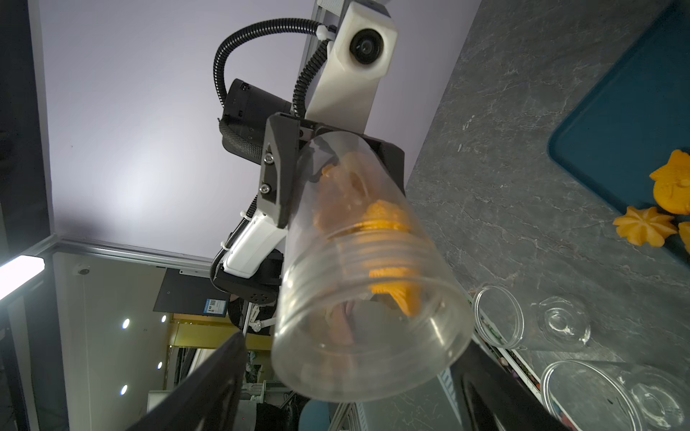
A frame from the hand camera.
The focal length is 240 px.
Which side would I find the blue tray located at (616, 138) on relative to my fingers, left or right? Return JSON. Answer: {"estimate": "right"}
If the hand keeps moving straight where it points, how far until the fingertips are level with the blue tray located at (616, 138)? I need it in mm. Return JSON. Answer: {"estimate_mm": 247}
